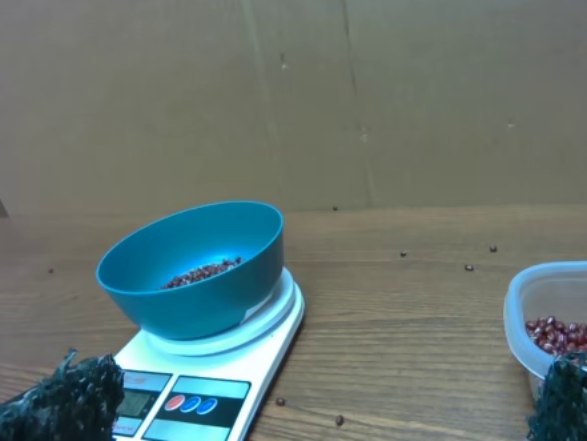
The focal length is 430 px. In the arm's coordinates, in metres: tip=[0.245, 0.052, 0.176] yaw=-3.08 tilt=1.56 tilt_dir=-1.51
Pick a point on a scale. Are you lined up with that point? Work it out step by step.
Scale: pixel (197, 380)
Where the gripper would land if lowered straight down: below the image
Gap right in the image: about -0.138 m
Gap up in the image: about 0.186 m
Image right, in the arm's axes = (cos(yaw), sin(yaw)) = (cos(-3.08), sin(-3.08)) = (-0.998, -0.062)
Image up, in the arm's axes = (-sin(yaw), cos(yaw)) = (0.062, -0.998)
Move = gap right * image right + gap up * image up = -0.138 * (-0.998, -0.062) + 0.186 * (0.062, -0.998) = (0.149, -0.177) m
Goal = tip + move = (0.245, 0.052) + (0.149, -0.177) = (0.394, -0.125) m
Distance to move = sqrt(0.149^2 + (-0.177)^2) = 0.231 m
Lined up (within 0.02 m)? 0.231 >= 0.02, so no
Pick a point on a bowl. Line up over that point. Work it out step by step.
Bowl: pixel (221, 231)
Where the gripper would land if lowered straight down: below the image
Gap right in the image: about -0.144 m
Gap up in the image: about 0.349 m
Image right, in the arm's axes = (cos(yaw), sin(yaw)) = (cos(-3.08), sin(-3.08)) = (-0.998, -0.062)
Image up, in the arm's axes = (-sin(yaw), cos(yaw)) = (0.062, -0.998)
Move = gap right * image right + gap up * image up = -0.144 * (-0.998, -0.062) + 0.349 * (0.062, -0.998) = (0.165, -0.339) m
Goal = tip + move = (0.245, 0.052) + (0.165, -0.339) = (0.410, -0.287) m
Distance to move = sqrt(0.165^2 + (-0.339)^2) = 0.377 m
Lined up already (within 0.02 m)? 0.377 >= 0.02, so no
